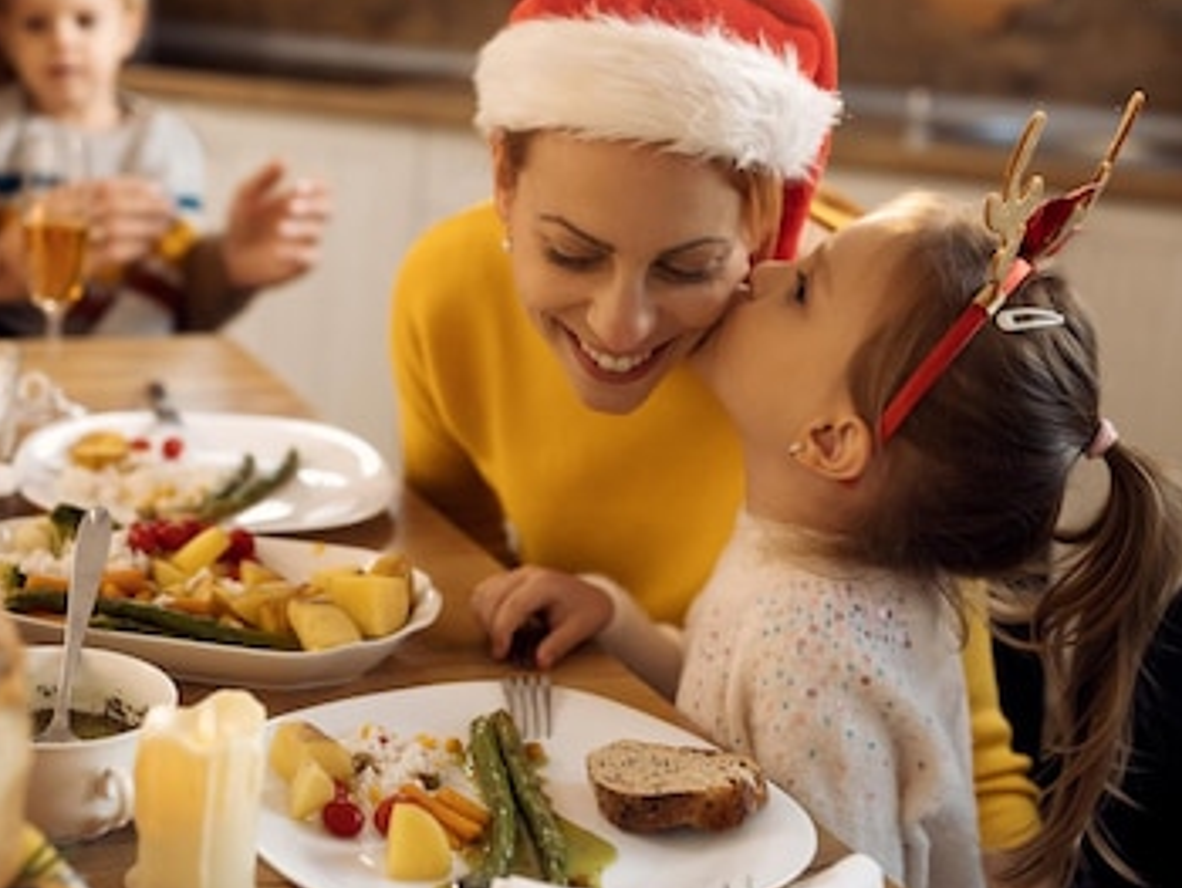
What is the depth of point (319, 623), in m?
1.349
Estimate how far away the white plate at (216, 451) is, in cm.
184.3
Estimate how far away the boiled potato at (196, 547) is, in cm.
149.5
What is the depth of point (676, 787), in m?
1.158
